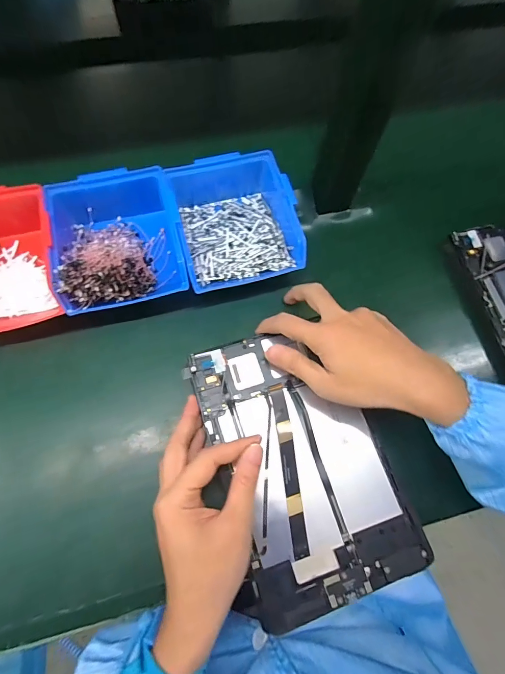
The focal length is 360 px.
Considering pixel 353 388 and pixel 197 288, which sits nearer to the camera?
pixel 353 388

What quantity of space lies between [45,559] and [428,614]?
433mm

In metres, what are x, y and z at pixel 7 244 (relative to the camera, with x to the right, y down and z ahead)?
(-0.280, -0.106, 0.408)

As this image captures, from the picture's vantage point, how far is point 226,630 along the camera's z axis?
1.189ft

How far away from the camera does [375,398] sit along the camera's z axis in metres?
0.295

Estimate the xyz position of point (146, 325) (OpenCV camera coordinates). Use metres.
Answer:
(-0.129, -0.015, 0.433)

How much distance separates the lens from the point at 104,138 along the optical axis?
1.281 m

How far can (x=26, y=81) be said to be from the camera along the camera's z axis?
1127 mm

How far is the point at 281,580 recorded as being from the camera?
29.5 centimetres

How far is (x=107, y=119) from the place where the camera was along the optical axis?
4.022ft

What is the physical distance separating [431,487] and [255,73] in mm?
1088

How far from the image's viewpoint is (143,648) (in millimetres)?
244

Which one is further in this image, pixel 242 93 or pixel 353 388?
pixel 242 93

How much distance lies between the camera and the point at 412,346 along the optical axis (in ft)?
0.994

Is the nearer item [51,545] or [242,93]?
[51,545]

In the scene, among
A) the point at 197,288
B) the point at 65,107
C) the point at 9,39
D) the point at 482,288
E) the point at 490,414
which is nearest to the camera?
the point at 490,414

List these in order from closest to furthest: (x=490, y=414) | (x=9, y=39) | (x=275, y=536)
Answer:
1. (x=490, y=414)
2. (x=275, y=536)
3. (x=9, y=39)

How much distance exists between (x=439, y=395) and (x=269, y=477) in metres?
0.159

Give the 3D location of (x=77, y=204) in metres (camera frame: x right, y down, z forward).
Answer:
(-0.190, -0.143, 0.386)

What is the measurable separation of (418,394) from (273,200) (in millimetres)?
268

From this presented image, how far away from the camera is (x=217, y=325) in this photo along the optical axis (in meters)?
0.434

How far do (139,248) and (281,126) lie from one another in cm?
86.2

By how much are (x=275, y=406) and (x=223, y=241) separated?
19.2 cm
